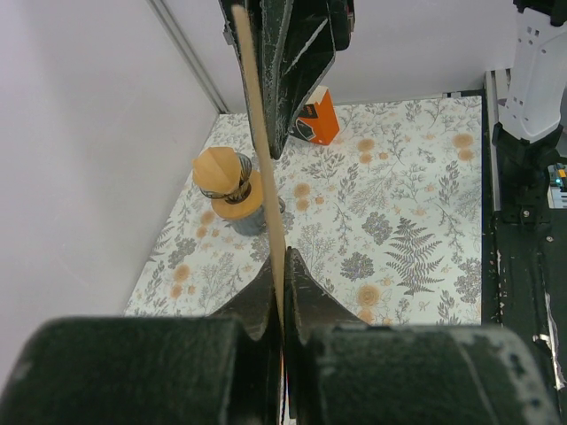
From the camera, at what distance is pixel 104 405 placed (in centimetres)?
2.9

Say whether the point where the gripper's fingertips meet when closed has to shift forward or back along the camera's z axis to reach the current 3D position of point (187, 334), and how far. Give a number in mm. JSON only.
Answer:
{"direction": "back", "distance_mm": 116}

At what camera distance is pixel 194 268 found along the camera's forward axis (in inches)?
30.34

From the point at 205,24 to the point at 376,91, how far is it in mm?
469

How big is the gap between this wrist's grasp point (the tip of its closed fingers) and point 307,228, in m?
0.583

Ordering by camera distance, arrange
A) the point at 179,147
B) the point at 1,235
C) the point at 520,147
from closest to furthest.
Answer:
the point at 520,147 < the point at 1,235 < the point at 179,147

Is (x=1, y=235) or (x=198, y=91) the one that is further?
(x=198, y=91)

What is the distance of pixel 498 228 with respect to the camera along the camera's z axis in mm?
599

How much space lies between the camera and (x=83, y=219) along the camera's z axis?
0.689 meters

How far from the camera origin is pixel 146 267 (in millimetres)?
819

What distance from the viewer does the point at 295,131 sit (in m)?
0.861

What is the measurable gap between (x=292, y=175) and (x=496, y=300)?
48.3 cm

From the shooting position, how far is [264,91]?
16.2 cm

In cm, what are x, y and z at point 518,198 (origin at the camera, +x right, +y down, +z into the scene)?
(40.2, -2.6, 60.1)

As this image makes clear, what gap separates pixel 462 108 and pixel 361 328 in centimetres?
86.3

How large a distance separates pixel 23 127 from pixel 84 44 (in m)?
0.215

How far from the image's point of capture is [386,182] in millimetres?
728

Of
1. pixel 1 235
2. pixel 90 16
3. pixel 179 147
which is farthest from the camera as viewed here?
pixel 179 147

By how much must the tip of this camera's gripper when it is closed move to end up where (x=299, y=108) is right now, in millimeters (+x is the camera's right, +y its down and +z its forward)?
(8, -77, 40)

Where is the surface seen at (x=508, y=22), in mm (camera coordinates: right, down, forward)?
(452, -392, 705)

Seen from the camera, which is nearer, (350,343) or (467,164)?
(350,343)

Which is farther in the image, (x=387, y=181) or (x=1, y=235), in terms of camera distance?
(x=387, y=181)

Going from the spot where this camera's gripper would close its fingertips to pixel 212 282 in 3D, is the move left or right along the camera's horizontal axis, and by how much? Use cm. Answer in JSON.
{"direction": "left", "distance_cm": 16.1}

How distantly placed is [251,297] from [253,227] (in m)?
0.647

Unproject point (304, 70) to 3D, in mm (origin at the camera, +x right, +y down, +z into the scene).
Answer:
(9, -81, 195)

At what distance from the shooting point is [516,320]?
1.695ft

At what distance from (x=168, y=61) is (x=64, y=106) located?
326mm
